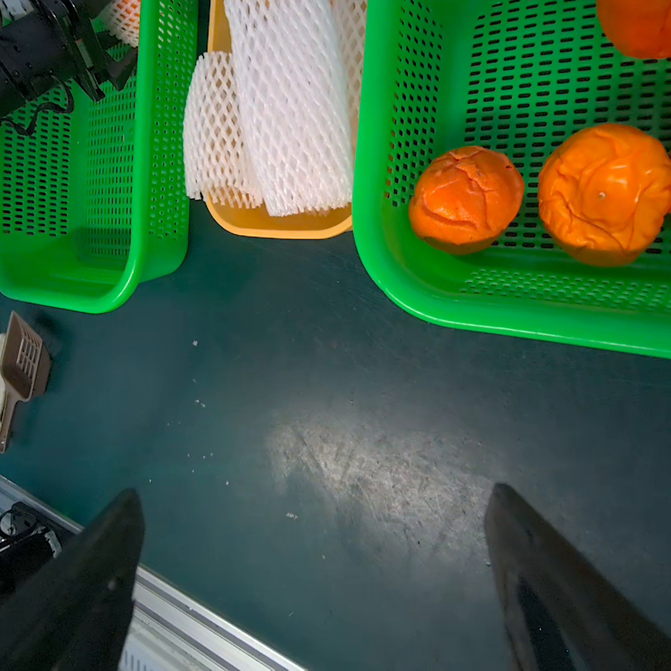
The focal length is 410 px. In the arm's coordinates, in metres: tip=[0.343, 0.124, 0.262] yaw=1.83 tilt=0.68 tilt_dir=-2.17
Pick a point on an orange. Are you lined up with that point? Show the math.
Orange: pixel (605, 179)
Where the gripper would land if it went straight down: (460, 368)
Error right in the picture: about 0.085 m
Error up in the picture: about 0.111 m
Picture right, in the arm's axes = (cos(yaw), sin(yaw)) = (cos(1.83), sin(1.83)) = (-0.256, 0.967)
Picture up, in the arm's axes = (-sin(yaw), cos(yaw)) = (-0.967, -0.256)
Move = error right * picture right + error up * picture up = 0.085 * (-0.256, 0.967) + 0.111 * (-0.967, -0.256) = (-0.129, 0.054) m
Target = tip + move = (0.343, 0.124) + (-0.129, 0.054) = (0.214, 0.178) m
Length of the move = sqrt((-0.129)^2 + 0.054^2) = 0.140 m
Lined up (within 0.02 m)? 0.140 >= 0.02, so no
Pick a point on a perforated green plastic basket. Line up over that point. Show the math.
Perforated green plastic basket: pixel (496, 66)
Where the gripper would land if it went straight down: (460, 368)
Error right in the picture: about 0.029 m
Error up in the picture: about 0.210 m
Picture right, in the arm's axes = (cos(yaw), sin(yaw)) = (cos(1.83), sin(1.83)) = (-0.256, 0.967)
Picture up, in the arm's axes = (-sin(yaw), cos(yaw)) = (-0.967, -0.256)
Move = error right * picture right + error up * picture up = 0.029 * (-0.256, 0.967) + 0.210 * (-0.967, -0.256) = (-0.210, -0.026) m
Target = tip + move = (0.343, 0.124) + (-0.210, -0.026) = (0.133, 0.098) m
Length of the move = sqrt((-0.210)^2 + (-0.026)^2) = 0.212 m
Already lined up (within 0.02 m)? 0.212 >= 0.02, so no
